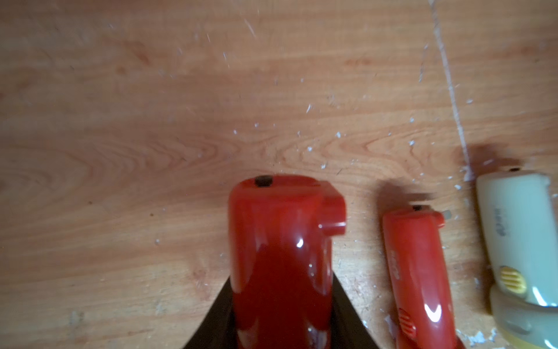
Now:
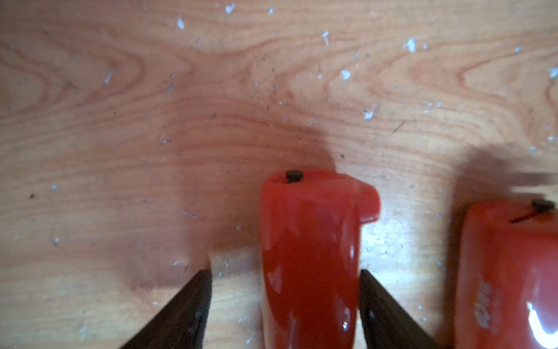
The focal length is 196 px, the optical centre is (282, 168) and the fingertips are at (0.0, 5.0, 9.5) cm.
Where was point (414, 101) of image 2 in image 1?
[345, 159]
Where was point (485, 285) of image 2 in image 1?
[392, 252]
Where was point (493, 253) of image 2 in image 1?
[393, 232]
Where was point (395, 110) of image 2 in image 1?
[336, 163]
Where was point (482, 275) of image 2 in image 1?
[393, 248]
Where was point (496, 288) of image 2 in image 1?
[396, 251]
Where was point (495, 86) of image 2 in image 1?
[384, 150]
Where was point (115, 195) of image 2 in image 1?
[194, 213]
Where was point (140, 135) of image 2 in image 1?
[211, 181]
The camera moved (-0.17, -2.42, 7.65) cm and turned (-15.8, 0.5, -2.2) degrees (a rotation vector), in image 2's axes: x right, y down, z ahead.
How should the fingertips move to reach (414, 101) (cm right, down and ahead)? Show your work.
In image 1: (345, 159)
Lens distortion: small
Without the rotation = (345, 159) rotated by (15.8, -0.5, 2.2) degrees = (348, 105)
Parallax in x = 348 - 414 = -66 px
Pixels from centre = 348 - 282 = 66 px
Depth = (focal length · move right - pixels from centre · move ahead) / parallax = (196 · (-0.17) - 66 · 7.65) / (-66) = (-33.32 - 504.9) / (-66) = -538.22 / (-66) = 8.2 cm
Right of the camera ≈ 5.5 cm
Down from the camera ≈ -2.6 cm
From the fingertips = (right, down, depth) - fingertips = (5.5, -2.6, 8.2) - (0.0, 5.0, 9.5) = (5.5, -7.6, -1.3) cm
Would closing now pinch that exact spot? no
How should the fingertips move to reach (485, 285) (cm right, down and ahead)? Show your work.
In image 1: (392, 252)
Lens distortion: small
Without the rotation = (392, 252) rotated by (15.8, -0.5, 2.2) degrees = (380, 197)
Parallax in x = 380 - 485 = -105 px
Pixels from centre = 380 - 282 = 98 px
Depth = (focal length · move right - pixels from centre · move ahead) / parallax = (196 · (-0.17) - 98 · 7.65) / (-105) = (-33.32 - 749.7) / (-105) = -783.02 / (-105) = 7.5 cm
Right of the camera ≈ 7.8 cm
Down from the camera ≈ 4.2 cm
From the fingertips = (right, down, depth) - fingertips = (7.8, 4.2, 7.5) - (0.0, 5.0, 9.5) = (7.8, -0.8, -2.0) cm
Would closing now pinch that exact spot? no
